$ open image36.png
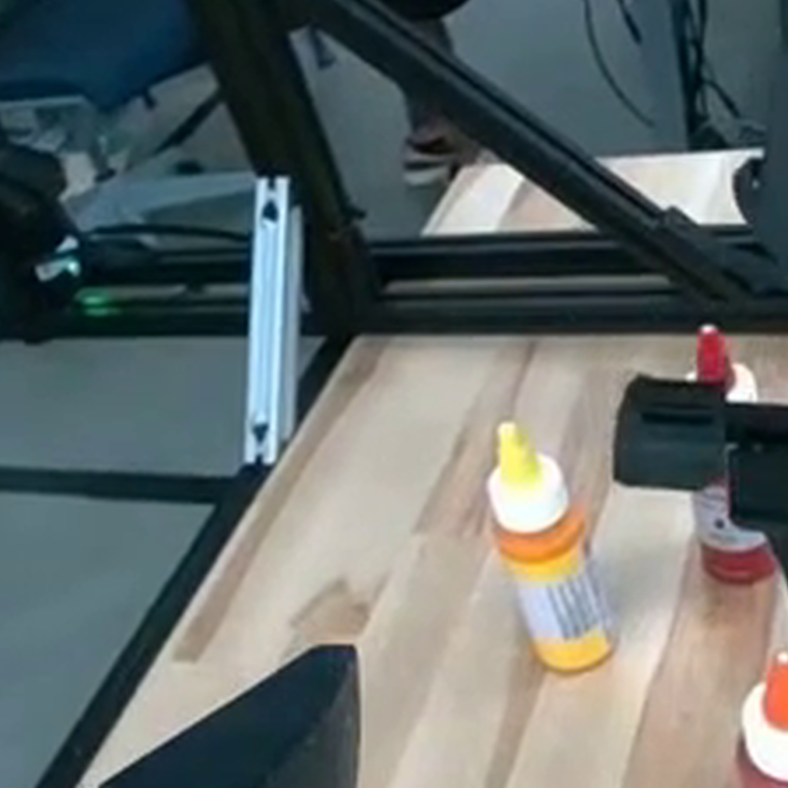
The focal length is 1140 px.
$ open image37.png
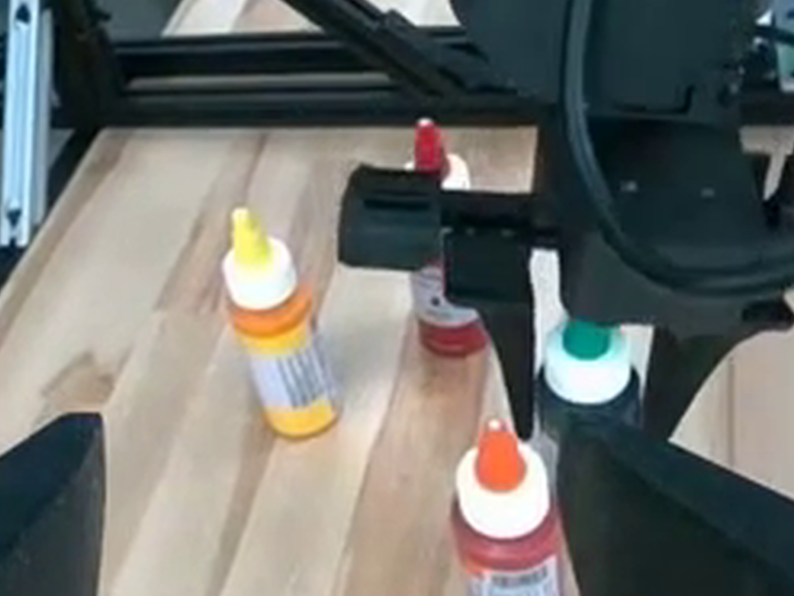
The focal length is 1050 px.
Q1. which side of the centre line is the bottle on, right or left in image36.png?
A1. right

